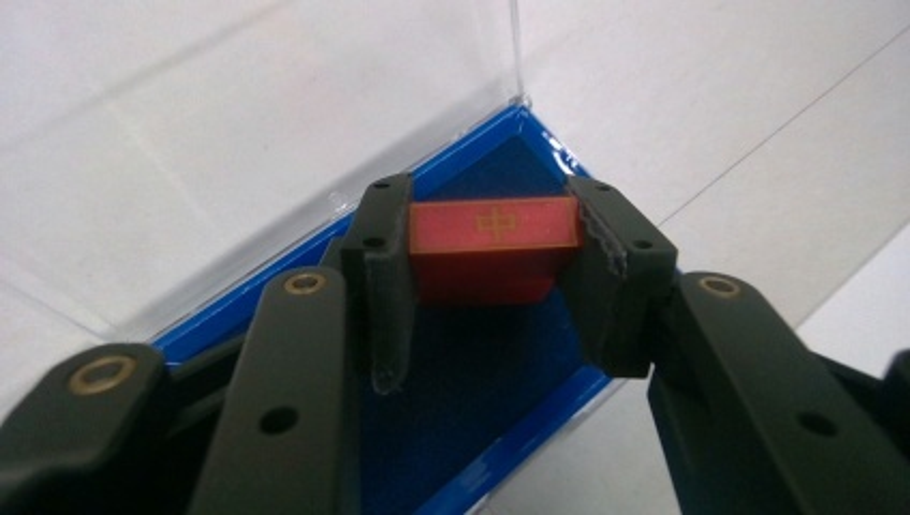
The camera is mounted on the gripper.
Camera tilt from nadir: 19 degrees
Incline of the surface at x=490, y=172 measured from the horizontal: 3 degrees
